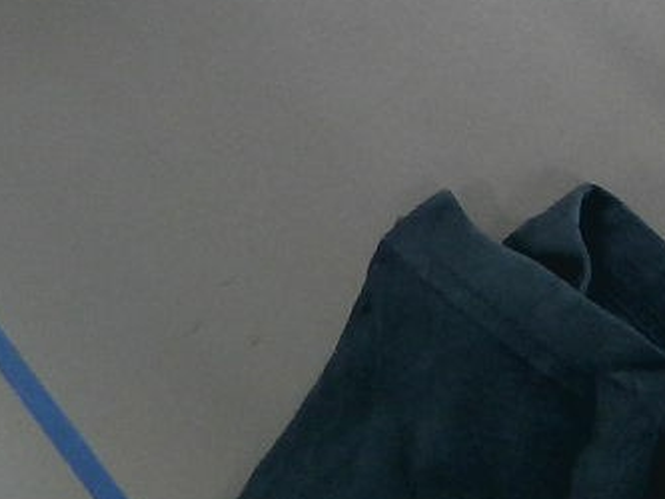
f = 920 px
Would point (32, 236) be more than 80 cm from the camera in this shot?
[a] No [b] Yes
Answer: [a] No
How far from the camera would you say point (134, 176) is?
[a] 14.3 cm [b] 68.2 cm [c] 148.7 cm [d] 31.3 cm
Answer: [d] 31.3 cm
Looking at this photo, what's the depth of point (266, 156)?
[a] 29.5 cm [b] 14.3 cm [c] 6.9 cm [d] 3.4 cm
Answer: [a] 29.5 cm
State how much farther from the camera point (40, 318) is than point (630, 24).
[a] 3.6 cm [b] 13.4 cm [c] 7.0 cm [d] 25.7 cm
Answer: [c] 7.0 cm
